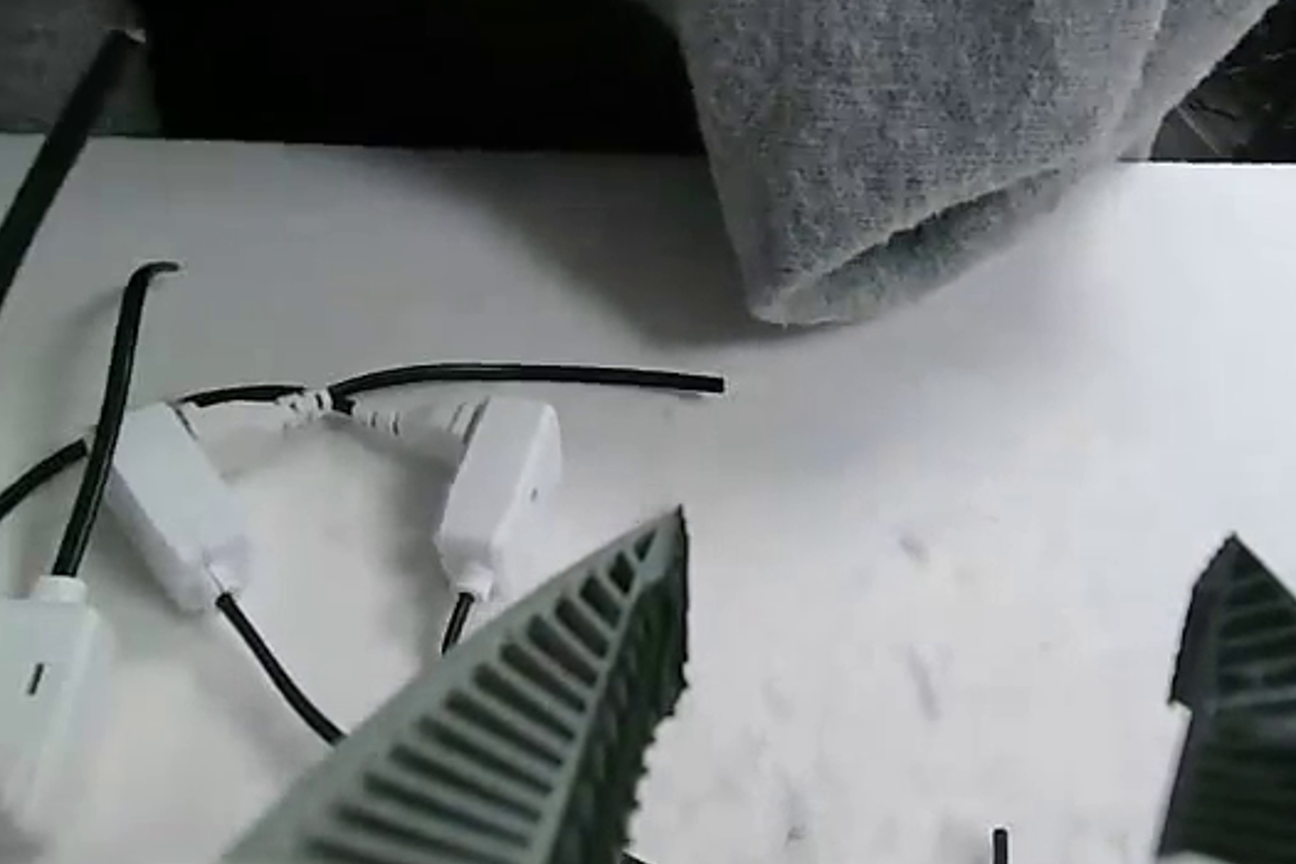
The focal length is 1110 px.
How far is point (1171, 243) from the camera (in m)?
0.451
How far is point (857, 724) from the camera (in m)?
0.293
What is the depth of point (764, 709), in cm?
29.4
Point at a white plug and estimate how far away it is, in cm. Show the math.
Location: (43, 648)
Opposite edges: (40, 581), (40, 845)
Size in the image = 845 - 581 = 264 px
True size: about 6.5 cm
Depth = focal length * true size / size in the image = 1110 * 6.5 / 264 = 27.3 cm
